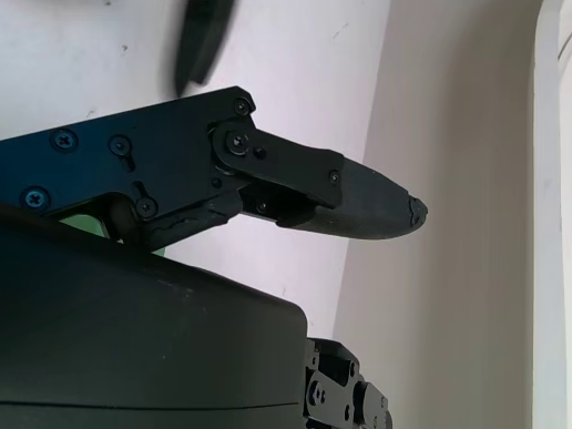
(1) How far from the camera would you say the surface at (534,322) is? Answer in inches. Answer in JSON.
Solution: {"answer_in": 21.2}
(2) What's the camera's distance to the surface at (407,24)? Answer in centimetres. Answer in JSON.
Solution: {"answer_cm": 84.0}
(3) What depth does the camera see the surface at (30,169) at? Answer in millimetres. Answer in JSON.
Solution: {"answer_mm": 69}
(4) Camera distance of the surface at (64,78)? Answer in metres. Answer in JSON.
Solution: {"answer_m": 0.220}
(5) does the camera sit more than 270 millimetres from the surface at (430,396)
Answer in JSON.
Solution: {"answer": true}
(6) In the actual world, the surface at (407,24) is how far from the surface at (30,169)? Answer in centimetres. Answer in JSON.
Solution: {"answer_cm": 89.6}
